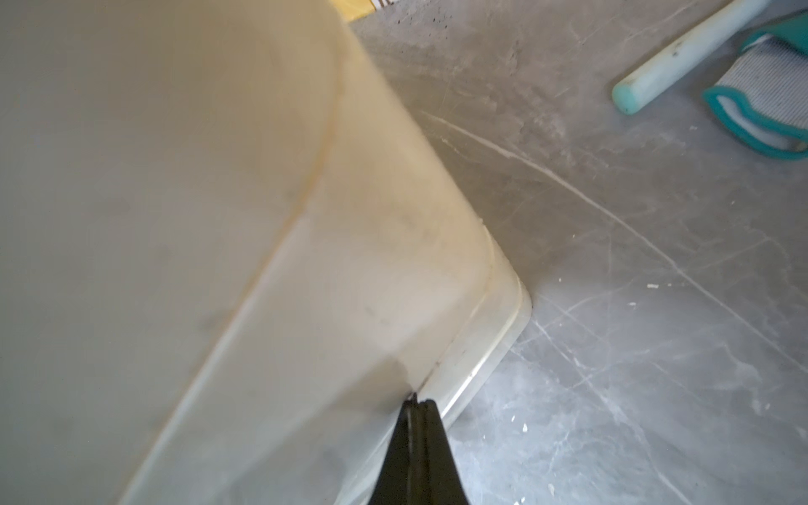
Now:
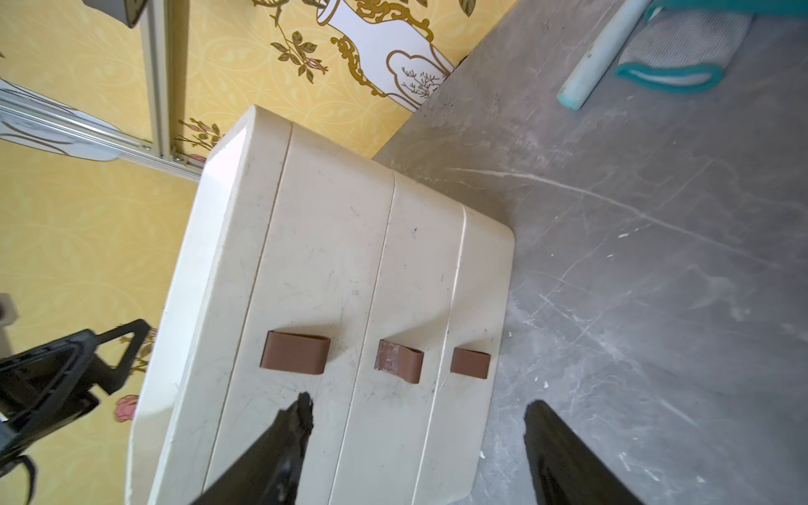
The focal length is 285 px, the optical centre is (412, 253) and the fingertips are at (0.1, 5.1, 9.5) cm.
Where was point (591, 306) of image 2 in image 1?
[598, 354]
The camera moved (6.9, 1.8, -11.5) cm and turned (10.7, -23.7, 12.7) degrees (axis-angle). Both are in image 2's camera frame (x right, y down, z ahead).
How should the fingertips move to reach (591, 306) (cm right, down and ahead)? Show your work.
In image 1: (598, 354)
Lens distortion: small
With the camera's turn undone = (598, 354) rotated by (-10.7, 23.7, -12.7) degrees = (938, 407)
Parallax in x = 938 - 591 = 347 px
Pixels from centre = 938 - 412 = 526 px
Depth = (focal length * move right - pixels from centre * move ahead) / parallax = (285 * 6.9 - 526 * (-11.5)) / 347 = (1966.5 - (-6049)) / 347 = 8015.5 / 347 = 23.1 cm
Right of the camera ≈ 14.5 cm
Down from the camera ≈ 4.0 cm
Offset = (right, down, depth) - fingertips = (14.5, 4.0, 23.1) - (0.1, 5.1, 9.5) = (14.4, -1.1, 13.6) cm
Between the fingers? no
